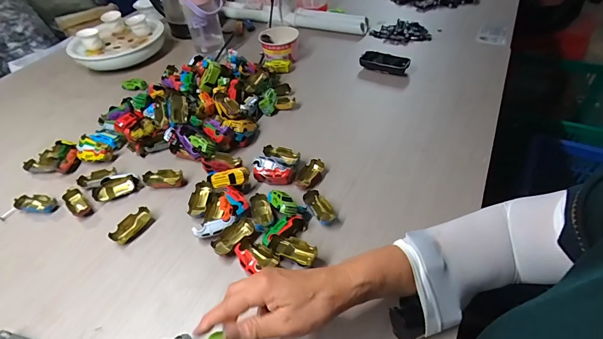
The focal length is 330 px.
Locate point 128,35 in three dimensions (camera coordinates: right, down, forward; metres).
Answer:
(-0.503, -0.389, 0.974)

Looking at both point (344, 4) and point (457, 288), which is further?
point (344, 4)

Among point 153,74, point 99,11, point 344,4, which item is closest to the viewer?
point 153,74

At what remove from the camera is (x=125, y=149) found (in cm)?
66.3

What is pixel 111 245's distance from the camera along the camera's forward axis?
50.3cm

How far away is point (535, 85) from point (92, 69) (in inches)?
54.39

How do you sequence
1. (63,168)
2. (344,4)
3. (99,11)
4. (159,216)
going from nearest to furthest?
(159,216) < (63,168) < (344,4) < (99,11)

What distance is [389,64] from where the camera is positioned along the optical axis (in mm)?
730

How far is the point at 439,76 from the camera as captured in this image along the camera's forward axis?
738 millimetres

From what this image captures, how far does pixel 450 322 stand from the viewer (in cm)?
35.8

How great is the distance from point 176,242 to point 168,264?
3.4cm

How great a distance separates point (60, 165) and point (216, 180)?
31.4 centimetres

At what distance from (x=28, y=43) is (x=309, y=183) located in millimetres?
2130

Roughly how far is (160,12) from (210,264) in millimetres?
883

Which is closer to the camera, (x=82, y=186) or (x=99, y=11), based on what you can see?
(x=82, y=186)

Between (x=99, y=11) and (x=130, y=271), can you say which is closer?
(x=130, y=271)

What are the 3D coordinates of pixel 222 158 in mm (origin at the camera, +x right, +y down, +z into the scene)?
(-136, -18, 581)

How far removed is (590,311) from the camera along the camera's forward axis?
0.211 metres

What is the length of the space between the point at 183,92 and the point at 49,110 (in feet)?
1.110

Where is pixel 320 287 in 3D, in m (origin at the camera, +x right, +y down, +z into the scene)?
(0.018, 0.112, 0.317)

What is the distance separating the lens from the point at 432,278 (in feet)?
1.129

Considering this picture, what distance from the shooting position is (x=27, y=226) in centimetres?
54.6

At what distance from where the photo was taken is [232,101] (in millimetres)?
675
